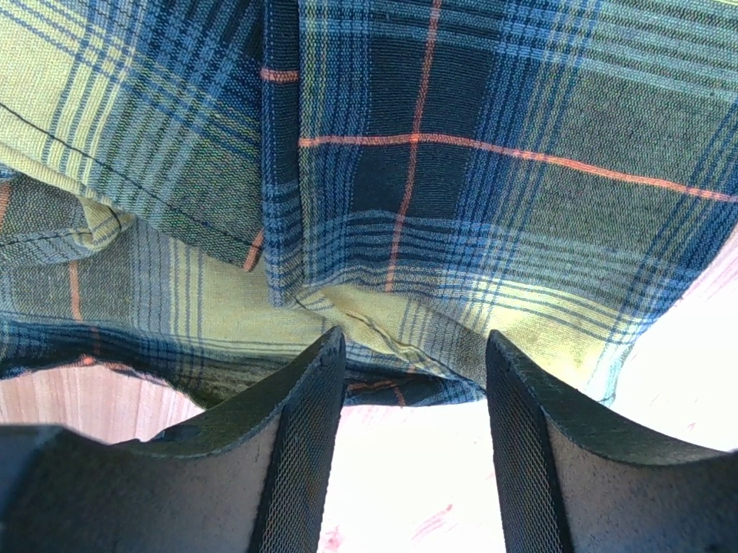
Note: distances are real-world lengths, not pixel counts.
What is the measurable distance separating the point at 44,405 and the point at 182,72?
14.6cm

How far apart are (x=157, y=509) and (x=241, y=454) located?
15 millimetres

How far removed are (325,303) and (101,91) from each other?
2.88 inches

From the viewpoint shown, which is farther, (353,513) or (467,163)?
(353,513)

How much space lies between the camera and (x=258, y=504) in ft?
0.229

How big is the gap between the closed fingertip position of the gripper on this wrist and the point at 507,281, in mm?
33

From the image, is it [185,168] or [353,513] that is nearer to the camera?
[185,168]

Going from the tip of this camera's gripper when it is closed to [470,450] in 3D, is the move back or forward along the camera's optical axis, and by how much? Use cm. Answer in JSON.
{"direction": "forward", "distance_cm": 6.2}

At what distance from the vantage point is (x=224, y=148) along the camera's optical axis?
11.7cm

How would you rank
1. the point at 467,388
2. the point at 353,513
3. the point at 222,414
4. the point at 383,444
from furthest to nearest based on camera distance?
the point at 353,513, the point at 383,444, the point at 467,388, the point at 222,414

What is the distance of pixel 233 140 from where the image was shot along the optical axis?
11.6 centimetres

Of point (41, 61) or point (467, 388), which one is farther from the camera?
point (467, 388)

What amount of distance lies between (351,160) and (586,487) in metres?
0.085

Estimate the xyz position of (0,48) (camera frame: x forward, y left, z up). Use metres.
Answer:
(0.106, 0.073, 0.045)

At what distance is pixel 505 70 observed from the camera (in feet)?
0.352

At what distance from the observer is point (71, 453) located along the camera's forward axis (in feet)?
0.128

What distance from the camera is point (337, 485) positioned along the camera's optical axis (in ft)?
0.742

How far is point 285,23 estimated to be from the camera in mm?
102

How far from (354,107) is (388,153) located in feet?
0.046

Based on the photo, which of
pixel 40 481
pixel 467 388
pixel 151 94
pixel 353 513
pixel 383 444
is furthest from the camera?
pixel 353 513

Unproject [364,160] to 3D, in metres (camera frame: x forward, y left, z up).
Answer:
(0.118, 0.001, 0.027)

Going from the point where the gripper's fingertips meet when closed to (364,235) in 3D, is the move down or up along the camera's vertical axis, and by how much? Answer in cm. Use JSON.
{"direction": "up", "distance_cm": 3.1}

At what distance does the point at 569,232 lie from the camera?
0.421 ft

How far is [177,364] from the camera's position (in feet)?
0.546

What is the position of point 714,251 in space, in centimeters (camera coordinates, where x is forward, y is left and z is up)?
(13.1, -9.8, 0.7)

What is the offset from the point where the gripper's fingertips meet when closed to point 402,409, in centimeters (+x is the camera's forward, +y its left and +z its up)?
(4.4, 0.1, -3.1)

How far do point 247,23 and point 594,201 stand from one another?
90 mm
